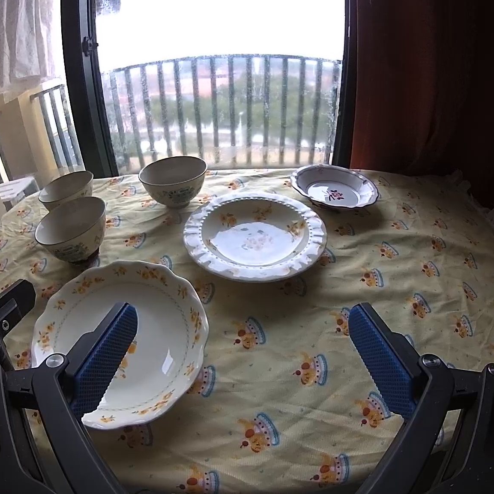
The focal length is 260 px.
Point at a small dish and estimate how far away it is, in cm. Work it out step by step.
Pixel: (250, 235)
Endpoints: (184, 237), (326, 237)
Size in pixels = 326 - 184 = 142 px
Real size: about 20.2 cm
Depth = focal length * real size / size in pixels = 260 * 20.2 / 142 = 37.0 cm
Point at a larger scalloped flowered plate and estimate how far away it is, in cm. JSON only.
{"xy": [160, 367], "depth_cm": 23.9}
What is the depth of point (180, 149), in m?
0.777
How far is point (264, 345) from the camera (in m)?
0.270
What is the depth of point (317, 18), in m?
0.531
